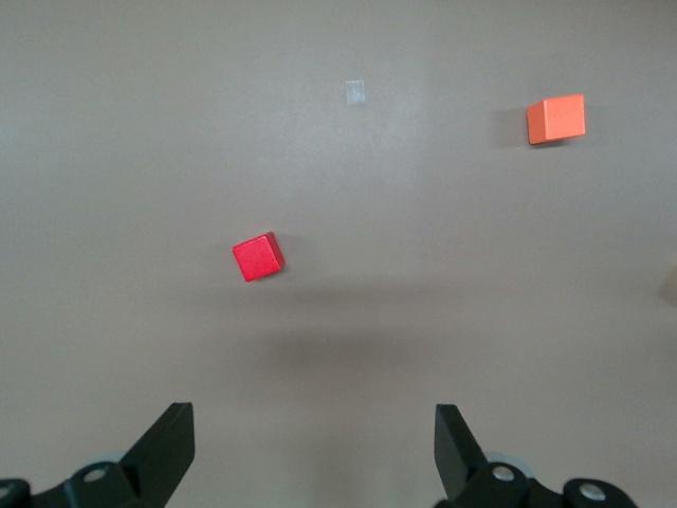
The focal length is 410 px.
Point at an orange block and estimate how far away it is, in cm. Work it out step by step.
Position in the image: (556, 118)
Opposite edges: (552, 97), (559, 140)
Apparent size = √((559 - 552)² + (140 - 97)²) = 44 px
Real size ≈ 5.3 cm
Distance from the camera = focal length × real size / apparent size = 410 × 5.3 / 44 = 49.4 cm
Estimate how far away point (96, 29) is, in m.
0.522
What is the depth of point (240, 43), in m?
0.526
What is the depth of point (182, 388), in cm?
59.7
